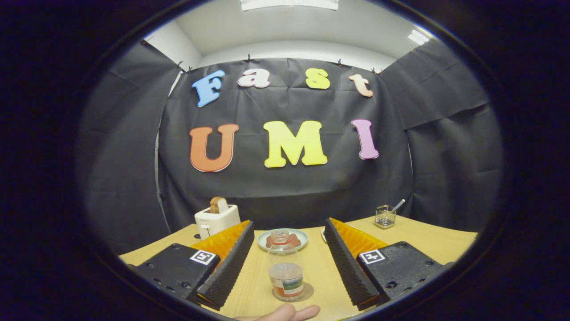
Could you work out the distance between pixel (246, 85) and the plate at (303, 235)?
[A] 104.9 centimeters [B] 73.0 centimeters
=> A
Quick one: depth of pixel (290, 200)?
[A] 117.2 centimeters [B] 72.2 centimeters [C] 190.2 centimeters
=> B
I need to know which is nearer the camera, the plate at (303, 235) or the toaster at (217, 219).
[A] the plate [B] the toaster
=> B
